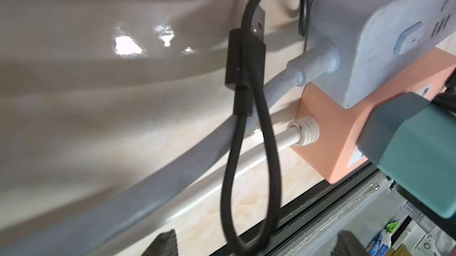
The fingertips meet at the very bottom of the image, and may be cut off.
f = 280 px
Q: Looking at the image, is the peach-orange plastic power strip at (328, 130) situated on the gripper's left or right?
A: Right.
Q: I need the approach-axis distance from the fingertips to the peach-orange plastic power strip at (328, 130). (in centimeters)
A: 5 cm.
